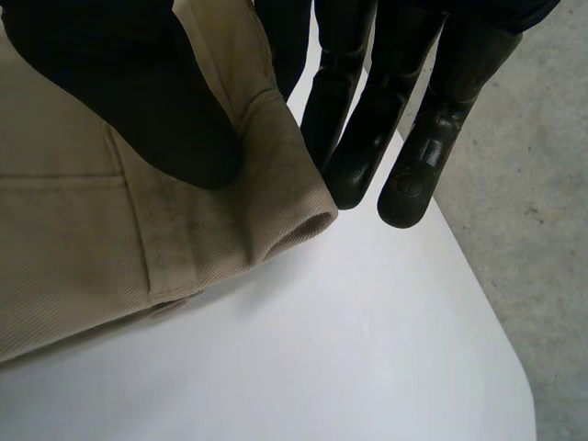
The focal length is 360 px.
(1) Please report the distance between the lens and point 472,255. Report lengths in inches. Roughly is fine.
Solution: 21 in
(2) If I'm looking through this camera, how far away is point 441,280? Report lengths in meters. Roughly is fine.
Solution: 0.41 m
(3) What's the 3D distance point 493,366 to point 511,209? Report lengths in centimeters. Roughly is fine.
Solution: 21 cm
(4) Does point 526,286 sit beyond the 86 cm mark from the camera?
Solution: No
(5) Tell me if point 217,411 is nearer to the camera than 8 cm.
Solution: No
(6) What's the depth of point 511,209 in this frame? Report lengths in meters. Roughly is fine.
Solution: 0.51 m
